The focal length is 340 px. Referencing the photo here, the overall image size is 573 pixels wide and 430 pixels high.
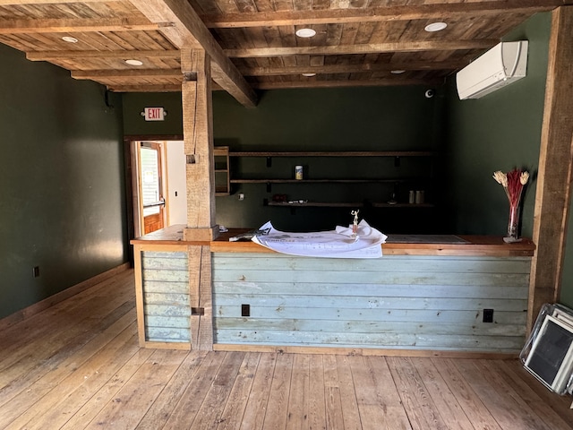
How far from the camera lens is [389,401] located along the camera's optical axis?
6.97ft

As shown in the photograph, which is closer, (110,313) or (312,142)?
(110,313)

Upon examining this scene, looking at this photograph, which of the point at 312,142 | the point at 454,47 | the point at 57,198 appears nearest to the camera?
the point at 454,47

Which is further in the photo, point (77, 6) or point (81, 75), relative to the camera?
point (81, 75)

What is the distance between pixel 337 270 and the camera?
2.63 metres

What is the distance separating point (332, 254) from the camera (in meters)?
2.54

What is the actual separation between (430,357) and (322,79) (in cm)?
337

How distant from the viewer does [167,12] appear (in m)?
2.03

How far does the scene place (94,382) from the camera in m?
2.32

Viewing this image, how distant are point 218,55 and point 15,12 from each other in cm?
150

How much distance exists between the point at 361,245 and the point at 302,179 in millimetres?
2282

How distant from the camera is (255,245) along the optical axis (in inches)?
104

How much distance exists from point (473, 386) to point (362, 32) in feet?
9.12

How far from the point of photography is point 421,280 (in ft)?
8.51

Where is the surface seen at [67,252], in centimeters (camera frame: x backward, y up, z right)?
(-395, -43, -251)

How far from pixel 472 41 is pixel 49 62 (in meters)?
4.16

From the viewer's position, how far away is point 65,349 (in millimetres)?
2752

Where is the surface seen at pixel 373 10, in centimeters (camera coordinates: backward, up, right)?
(-244, 145, 62)

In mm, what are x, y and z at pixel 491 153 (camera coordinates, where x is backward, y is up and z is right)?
(-3121, 555, 1861)

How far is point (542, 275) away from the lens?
247 centimetres

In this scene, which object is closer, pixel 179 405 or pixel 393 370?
pixel 179 405

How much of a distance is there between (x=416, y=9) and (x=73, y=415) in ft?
11.2

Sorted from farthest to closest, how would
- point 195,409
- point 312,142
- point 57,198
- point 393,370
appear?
point 312,142
point 57,198
point 393,370
point 195,409
